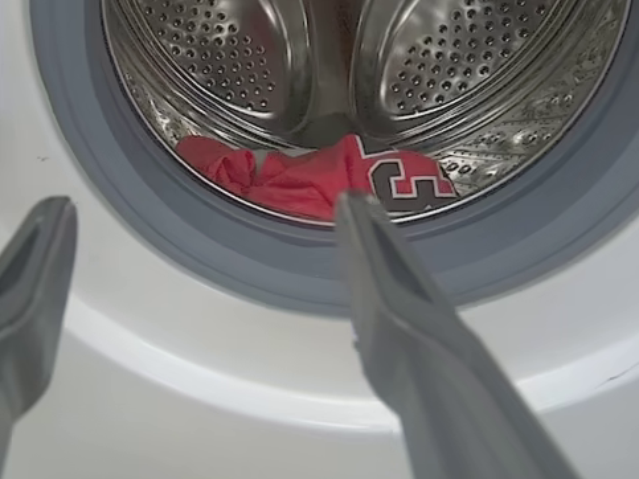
1. Along the viewing direction, how far away is point (x=389, y=445) (centimeters)? Digits only.
45.7
2. Between point (x=499, y=82) and point (x=512, y=428), what's the distance (centimeters)? Digits only.
71.1
3. Has point (x=143, y=450) got more than 20 cm of space between it and the camera?
Yes
4. Estimate depth: point (x=499, y=82). In centimeters, please. Digits only.
73.3
5. please estimate depth for point (x=217, y=126)
In centimeters, please. Digits only.
75.6
6. Of point (x=512, y=428) and point (x=527, y=172), which one is farther from the camera?
point (x=527, y=172)
